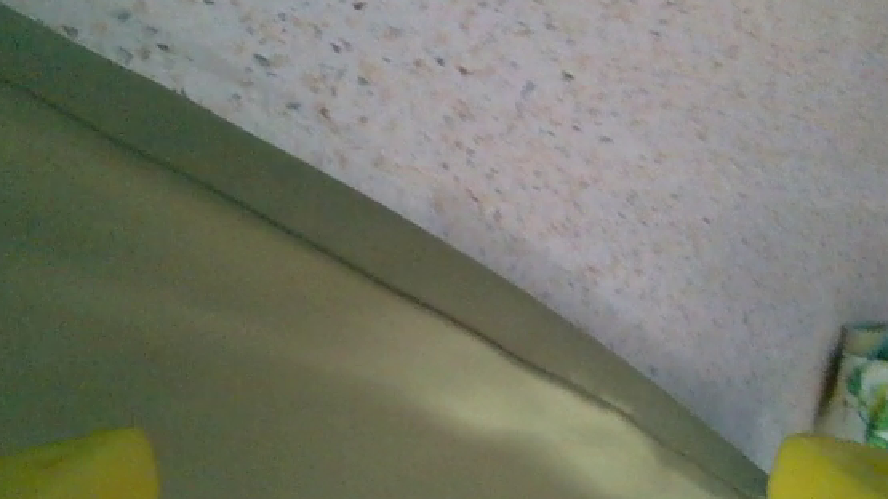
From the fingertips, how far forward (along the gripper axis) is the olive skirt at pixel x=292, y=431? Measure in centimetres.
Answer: 5.4 cm
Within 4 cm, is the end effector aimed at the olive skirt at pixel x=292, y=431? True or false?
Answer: false
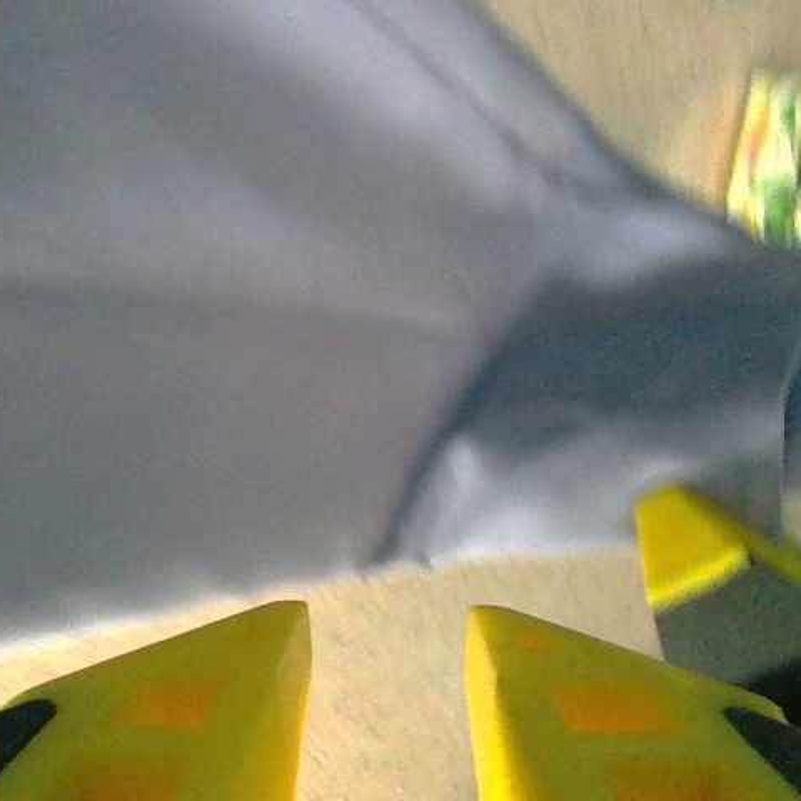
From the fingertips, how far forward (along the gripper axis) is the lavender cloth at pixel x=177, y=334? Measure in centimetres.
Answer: 11.7 cm
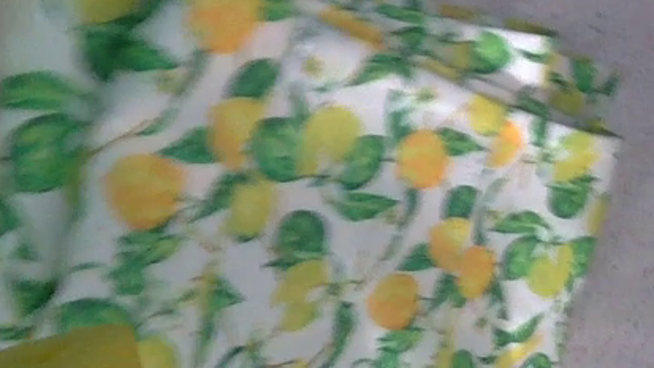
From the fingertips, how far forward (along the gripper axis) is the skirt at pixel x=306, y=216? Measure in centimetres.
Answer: 10.1 cm
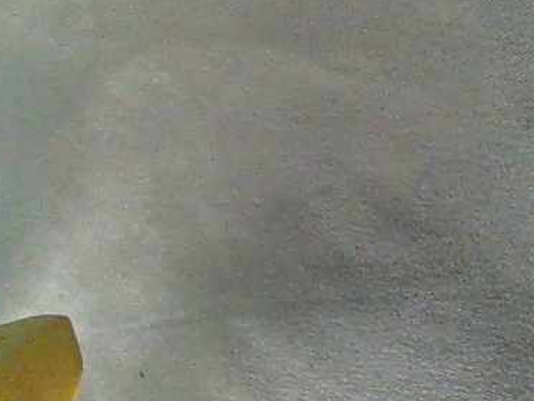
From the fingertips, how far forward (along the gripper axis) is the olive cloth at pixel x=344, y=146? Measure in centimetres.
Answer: 3.2 cm
